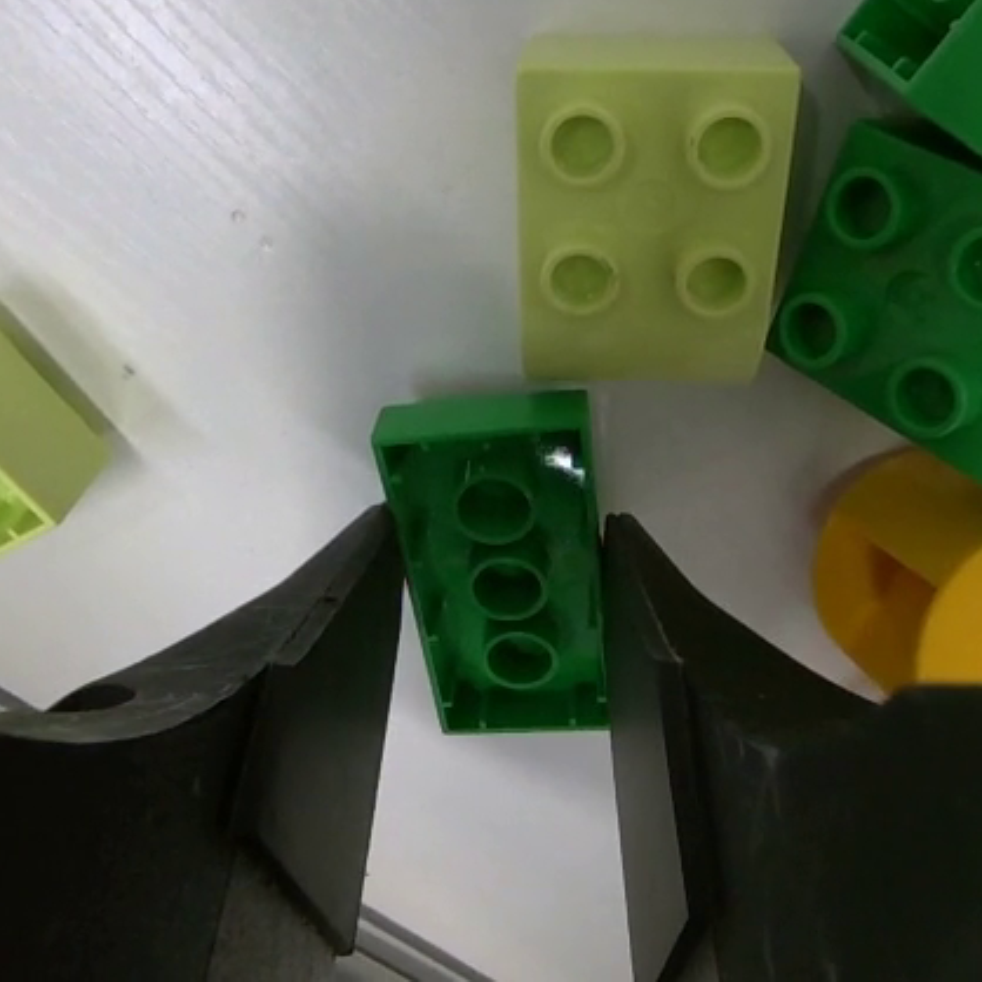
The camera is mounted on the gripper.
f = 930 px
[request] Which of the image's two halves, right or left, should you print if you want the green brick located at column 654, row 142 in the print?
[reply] Right
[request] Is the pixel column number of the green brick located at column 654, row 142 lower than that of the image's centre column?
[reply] No
